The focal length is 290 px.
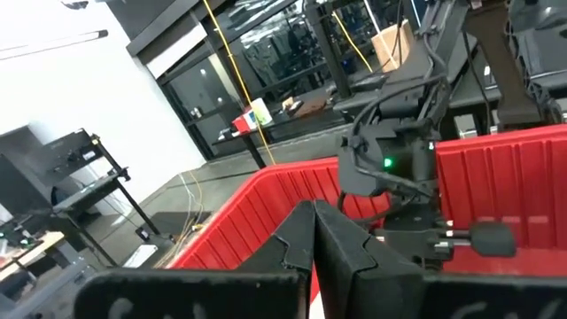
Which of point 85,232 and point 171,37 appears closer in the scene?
point 85,232

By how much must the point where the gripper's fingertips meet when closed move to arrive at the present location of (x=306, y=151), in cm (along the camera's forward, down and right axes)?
(347.4, -15.1, 24.9)

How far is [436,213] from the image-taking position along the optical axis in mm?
315

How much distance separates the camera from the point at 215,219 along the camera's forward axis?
21.44 inches

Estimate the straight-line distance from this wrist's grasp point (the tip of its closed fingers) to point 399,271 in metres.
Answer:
0.06

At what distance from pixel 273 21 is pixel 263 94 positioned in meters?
0.96

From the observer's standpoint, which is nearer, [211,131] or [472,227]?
[472,227]

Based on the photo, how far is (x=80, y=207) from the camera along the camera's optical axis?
8.171ft

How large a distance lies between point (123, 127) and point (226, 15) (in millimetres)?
2152

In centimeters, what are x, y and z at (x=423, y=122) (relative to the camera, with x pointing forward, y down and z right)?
(33.3, -4.6, 16.0)

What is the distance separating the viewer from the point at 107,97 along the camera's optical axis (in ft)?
13.16

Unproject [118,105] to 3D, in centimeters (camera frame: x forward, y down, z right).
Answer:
(411.0, -83.1, -242.7)

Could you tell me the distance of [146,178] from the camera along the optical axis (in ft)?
14.15

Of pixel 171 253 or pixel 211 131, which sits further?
pixel 211 131

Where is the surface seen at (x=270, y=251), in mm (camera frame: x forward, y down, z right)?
(65, 20, -3)

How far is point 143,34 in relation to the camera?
13.298ft

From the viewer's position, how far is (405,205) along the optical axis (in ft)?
1.08

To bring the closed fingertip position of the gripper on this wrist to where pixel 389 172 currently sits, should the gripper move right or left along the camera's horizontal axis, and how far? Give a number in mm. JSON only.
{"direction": "right", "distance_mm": 106}

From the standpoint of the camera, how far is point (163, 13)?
3764 millimetres

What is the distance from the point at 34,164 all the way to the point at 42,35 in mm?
2217

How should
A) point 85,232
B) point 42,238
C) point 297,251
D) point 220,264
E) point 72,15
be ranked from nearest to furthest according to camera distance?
1. point 297,251
2. point 220,264
3. point 42,238
4. point 85,232
5. point 72,15

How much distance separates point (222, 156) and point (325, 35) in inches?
163.40

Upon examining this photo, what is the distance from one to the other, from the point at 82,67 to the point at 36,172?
217.7cm

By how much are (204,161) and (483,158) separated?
198.98 inches

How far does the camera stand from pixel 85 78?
3.83 meters

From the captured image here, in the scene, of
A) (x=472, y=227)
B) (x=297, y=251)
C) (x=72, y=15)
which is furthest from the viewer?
(x=72, y=15)

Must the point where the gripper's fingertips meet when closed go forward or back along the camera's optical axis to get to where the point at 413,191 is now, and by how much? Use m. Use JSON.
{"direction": "forward", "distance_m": 0.208}
